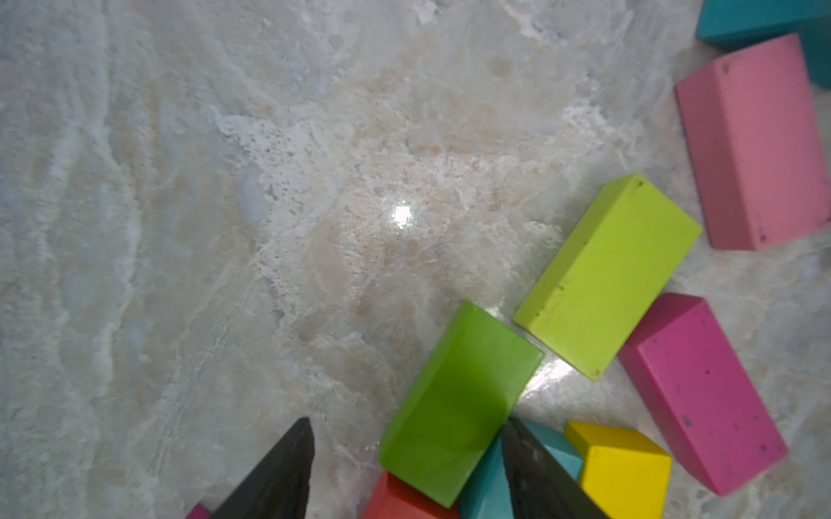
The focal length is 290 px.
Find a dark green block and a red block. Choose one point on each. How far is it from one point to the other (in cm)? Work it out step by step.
Dark green block: pixel (458, 405), depth ≈ 9.9 cm
Red block: pixel (401, 498), depth ≈ 10.1 cm
Difference in the image plane ≈ 3.7 cm
Depth difference = 10.1 - 9.9 = 0.2 cm
Straight-line distance = sqrt(difference in the image plane^2 + depth difference^2) = sqrt(3.7^2 + 0.2^2) = 3.7 cm
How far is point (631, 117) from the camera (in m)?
0.107
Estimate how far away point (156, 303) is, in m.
0.108
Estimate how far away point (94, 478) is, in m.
0.112
